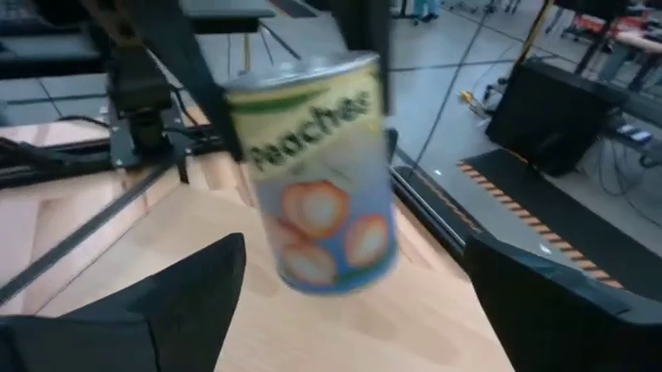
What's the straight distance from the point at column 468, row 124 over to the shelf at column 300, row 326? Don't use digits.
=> two hundred eighty-five centimetres
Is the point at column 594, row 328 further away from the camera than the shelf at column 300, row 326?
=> nope
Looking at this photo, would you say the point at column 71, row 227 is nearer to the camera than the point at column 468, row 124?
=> yep
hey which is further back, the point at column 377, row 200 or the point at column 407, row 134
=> the point at column 407, row 134
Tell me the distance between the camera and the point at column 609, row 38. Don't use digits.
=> two hundred forty-five centimetres
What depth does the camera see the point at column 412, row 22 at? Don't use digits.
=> four hundred eighty-five centimetres
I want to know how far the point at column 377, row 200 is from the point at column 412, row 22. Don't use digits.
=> five hundred forty-four centimetres
